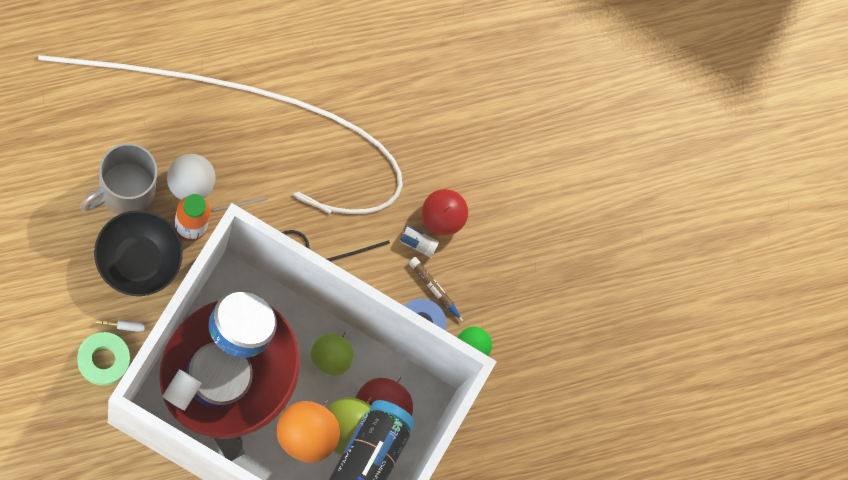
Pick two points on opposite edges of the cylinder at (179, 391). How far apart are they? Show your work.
Physical span ≈ 4.1 cm
Edge pixels: (173, 403), (190, 376)
Span in pixels = sqrt((190 - 173)^2 + (403 - 376)^2) = 32 px
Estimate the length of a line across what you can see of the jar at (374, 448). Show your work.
Physical span ≈ 6.6 cm
Edge pixels: (352, 436), (396, 460)
Span in pixels = sqrt((396 - 352)^2 + (460 - 436)^2) = 50 px
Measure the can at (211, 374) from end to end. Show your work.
Physical span ≈ 8.4 cm
Edge pixels: (188, 364), (246, 390)
Span in pixels = sqrt((246 - 188)^2 + (390 - 364)^2) = 64 px
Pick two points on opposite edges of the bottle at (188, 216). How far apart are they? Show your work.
Physical span ≈ 4.3 cm
Edge pixels: (176, 215), (208, 219)
Span in pixels = sqrt((208 - 176)^2 + (219 - 215)^2) = 32 px
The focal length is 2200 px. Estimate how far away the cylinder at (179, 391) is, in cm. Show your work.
Depth = focal length * physical span / span in pixels = 2200 * 4.1 / 32 = 281.9 cm
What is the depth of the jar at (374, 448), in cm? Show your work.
Depth = focal length * physical span / span in pixels = 2200 * 6.6 / 50 = 290.4 cm
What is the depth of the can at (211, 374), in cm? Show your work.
Depth = focal length * physical span / span in pixels = 2200 * 8.4 / 64 = 288.8 cm
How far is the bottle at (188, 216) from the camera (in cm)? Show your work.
Depth = focal length * physical span / span in pixels = 2200 * 4.3 / 32 = 295.6 cm
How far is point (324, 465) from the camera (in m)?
3.01
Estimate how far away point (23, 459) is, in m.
2.96
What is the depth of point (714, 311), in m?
3.14
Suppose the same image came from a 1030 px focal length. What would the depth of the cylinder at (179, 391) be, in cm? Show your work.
Depth = focal length * physical span / span in pixels = 1030 * 4.1 / 32 = 132.0 cm
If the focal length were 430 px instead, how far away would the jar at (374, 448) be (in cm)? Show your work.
Depth = focal length * physical span / span in pixels = 430 * 6.6 / 50 = 56.8 cm
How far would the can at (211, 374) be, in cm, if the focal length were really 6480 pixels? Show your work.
Depth = focal length * physical span / span in pixels = 6480 * 8.4 / 64 = 850.5 cm
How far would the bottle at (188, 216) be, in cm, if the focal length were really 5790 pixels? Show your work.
Depth = focal length * physical span / span in pixels = 5790 * 4.3 / 32 = 778.0 cm
